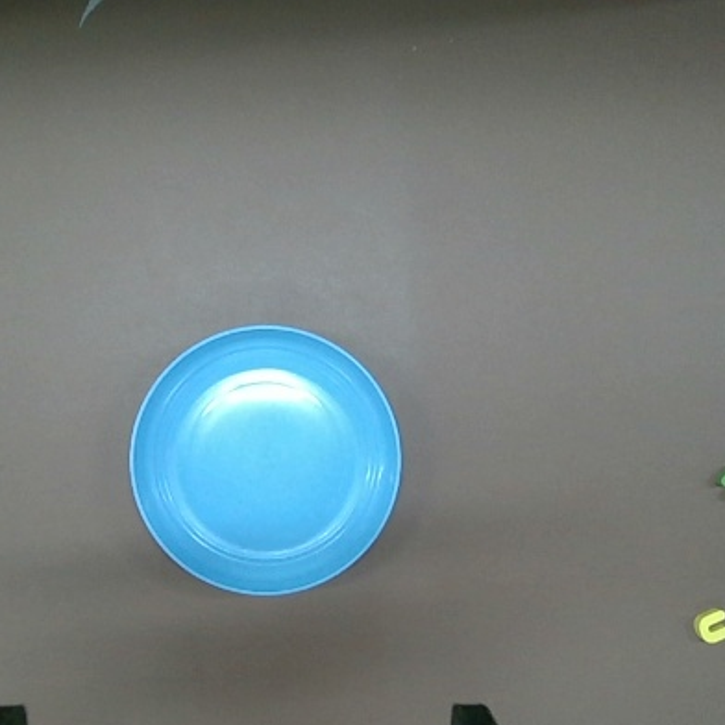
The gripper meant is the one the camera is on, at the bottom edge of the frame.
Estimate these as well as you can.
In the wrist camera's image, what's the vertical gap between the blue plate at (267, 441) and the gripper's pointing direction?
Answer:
up: 3.6 centimetres
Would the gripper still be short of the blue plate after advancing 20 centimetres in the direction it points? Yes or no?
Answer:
yes
